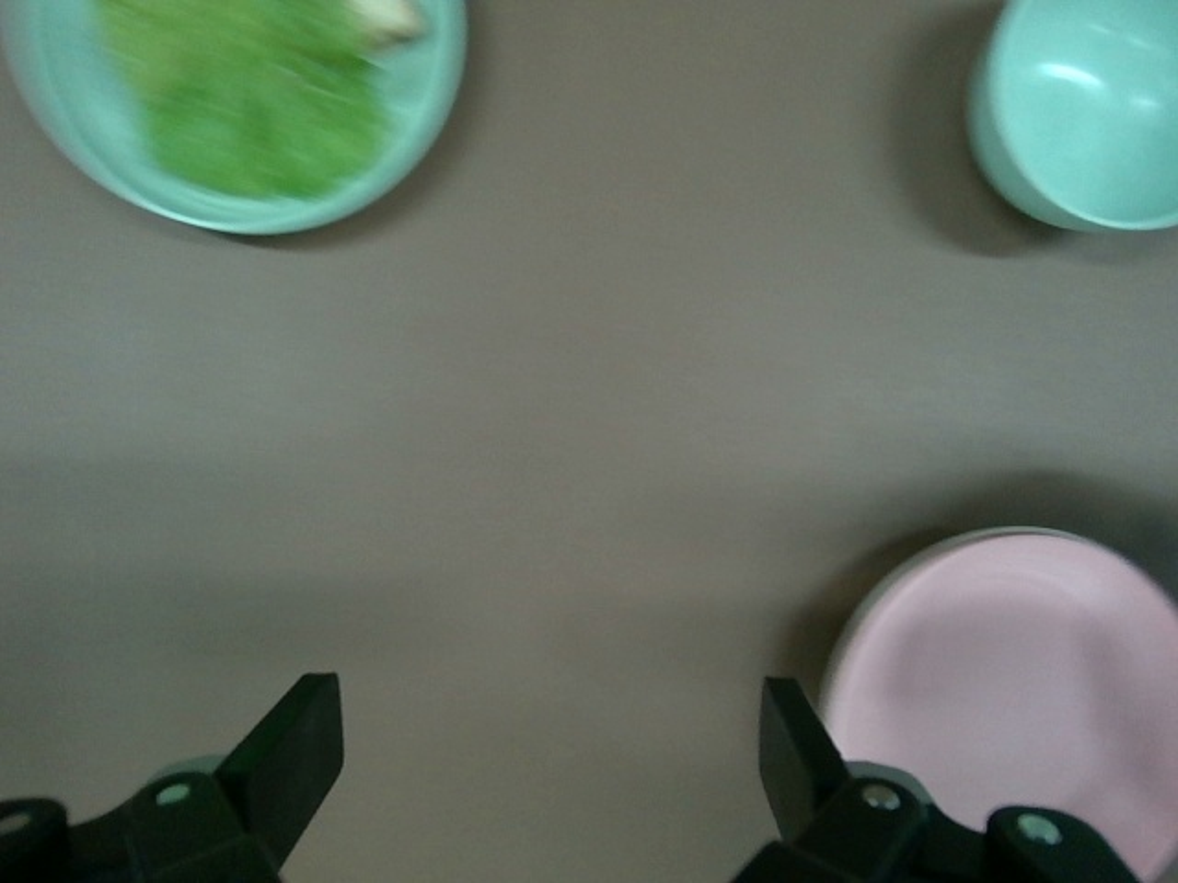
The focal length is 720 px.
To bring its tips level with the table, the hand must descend 8 inches.
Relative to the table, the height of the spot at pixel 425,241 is 0 inches.
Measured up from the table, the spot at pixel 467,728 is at 0 inches.
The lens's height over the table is 14 inches.
